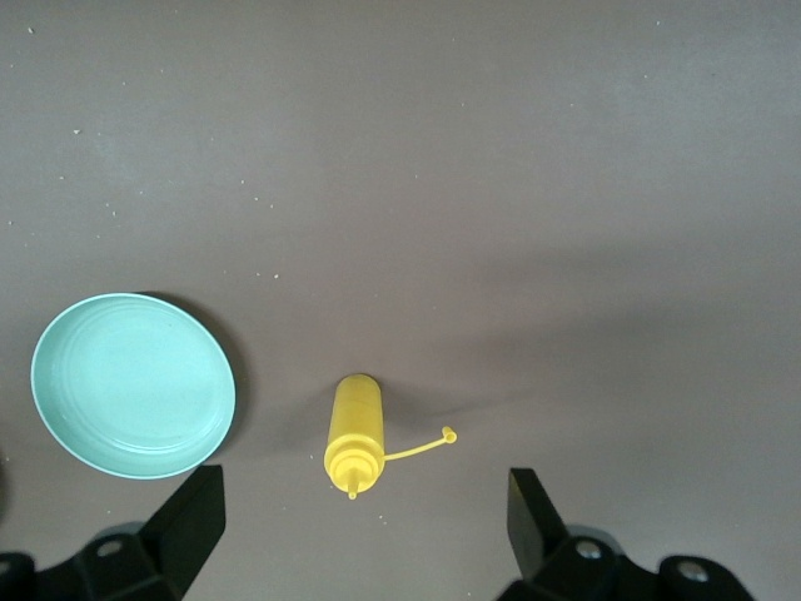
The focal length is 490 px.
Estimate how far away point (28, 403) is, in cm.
50.7
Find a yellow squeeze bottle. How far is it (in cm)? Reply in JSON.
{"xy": [354, 460], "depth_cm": 36.8}
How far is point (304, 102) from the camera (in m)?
0.445
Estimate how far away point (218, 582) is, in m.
0.564
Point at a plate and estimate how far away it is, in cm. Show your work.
Pixel: (132, 381)
Opposite edges: (61, 314), (205, 458)
Size in the image = sqrt((205 - 61)^2 + (458 - 314)^2) = 204 px
Real size ≈ 19.9 cm
Distance from the camera = focal length * real size / size in the image = 490 * 19.9 / 204 = 47.8 cm
